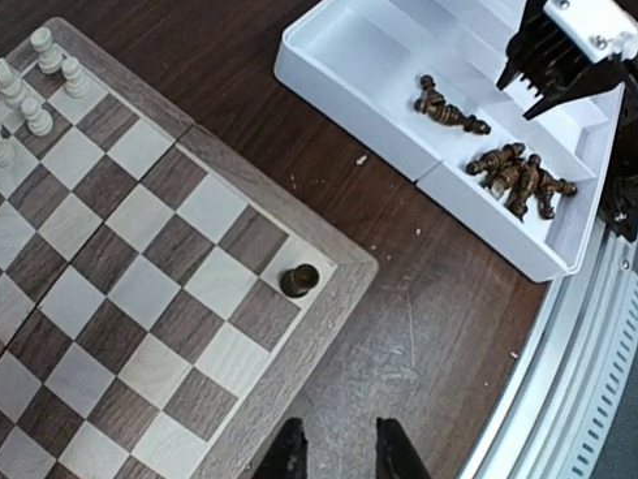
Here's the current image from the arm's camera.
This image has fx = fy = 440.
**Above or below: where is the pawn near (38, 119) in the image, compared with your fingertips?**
In the image, the pawn near (38, 119) is above the fingertips.

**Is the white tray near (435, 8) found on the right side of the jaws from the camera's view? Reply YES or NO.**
YES

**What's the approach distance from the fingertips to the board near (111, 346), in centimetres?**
Around 9.1 centimetres to go.

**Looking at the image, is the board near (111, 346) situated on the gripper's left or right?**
Left for the board near (111, 346).

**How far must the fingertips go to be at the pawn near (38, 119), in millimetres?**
Close to 240 millimetres.

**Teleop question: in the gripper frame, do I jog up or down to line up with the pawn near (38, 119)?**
In the gripper frame, the vertical direction toward the pawn near (38, 119) is up.

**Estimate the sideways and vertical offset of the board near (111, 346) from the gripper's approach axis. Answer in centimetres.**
It's 12.2 centimetres to the left and 6.3 centimetres down in the gripper's frame.

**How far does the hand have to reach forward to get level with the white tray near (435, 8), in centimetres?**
Looks like 36.4 centimetres.

